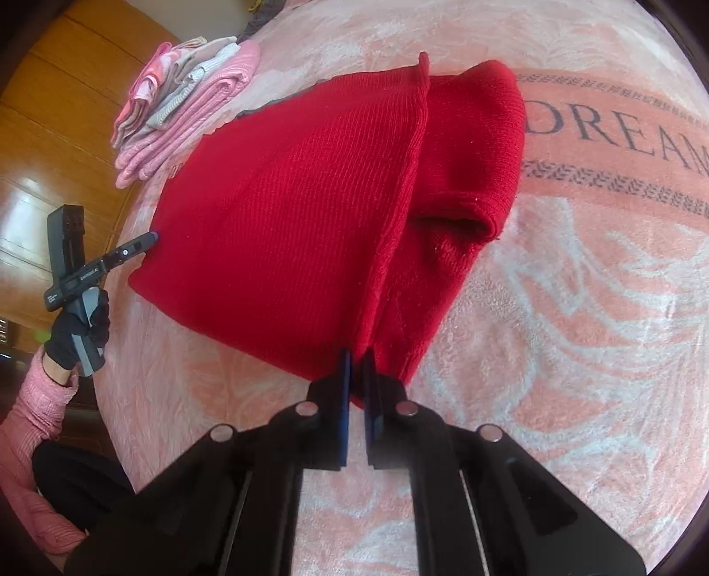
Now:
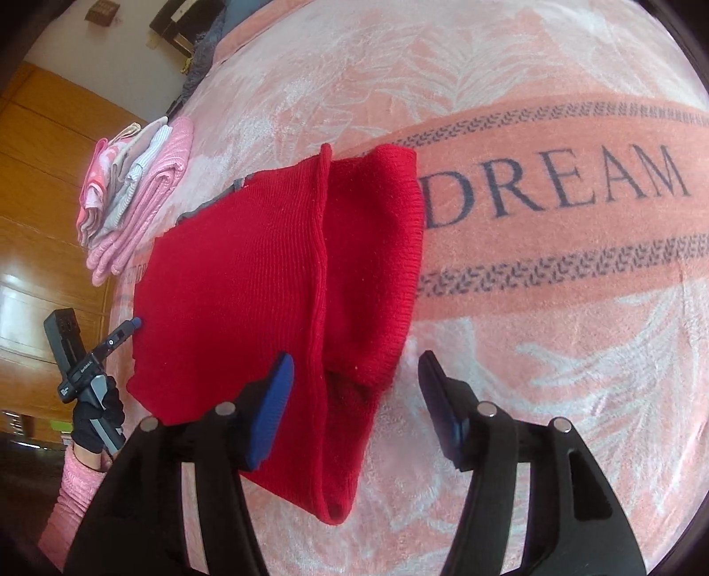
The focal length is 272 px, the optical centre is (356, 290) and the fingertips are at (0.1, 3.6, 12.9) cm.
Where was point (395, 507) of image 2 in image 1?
[472, 408]
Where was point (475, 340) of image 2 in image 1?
[572, 218]
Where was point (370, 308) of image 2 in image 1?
[483, 163]
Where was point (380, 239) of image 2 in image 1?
[490, 118]
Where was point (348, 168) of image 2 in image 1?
[448, 78]
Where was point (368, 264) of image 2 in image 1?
[477, 133]
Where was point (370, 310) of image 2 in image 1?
[483, 164]
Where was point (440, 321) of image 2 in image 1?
[540, 196]
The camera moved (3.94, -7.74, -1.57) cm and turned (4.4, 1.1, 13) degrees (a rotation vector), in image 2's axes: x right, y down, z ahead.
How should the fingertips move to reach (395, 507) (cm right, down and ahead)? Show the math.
Match in image 1: (472, 408)
Lens distortion: too large to triangulate
Depth by eye ≈ 11.9 cm
Right of the camera ≈ 2.3 cm
Down from the camera ≈ 12.5 cm
From the fingertips = (right, down, depth) - fingertips = (2.3, 12.5, 11.9) - (0.1, 3.6, 12.9) = (2.2, 8.9, -1.0) cm
Between the fingers? no
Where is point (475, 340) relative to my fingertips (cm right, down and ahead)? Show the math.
Match in image 1: (572, 218)
Lens distortion: too large to triangulate
Depth by eye ≈ 12.4 cm
Right of the camera ≈ 5.9 cm
Down from the camera ≈ 2.5 cm
From the fingertips = (right, down, depth) - fingertips = (5.9, 2.5, 12.4) - (0.1, 3.6, 12.9) = (5.8, -1.1, -0.5) cm
Between the fingers? no
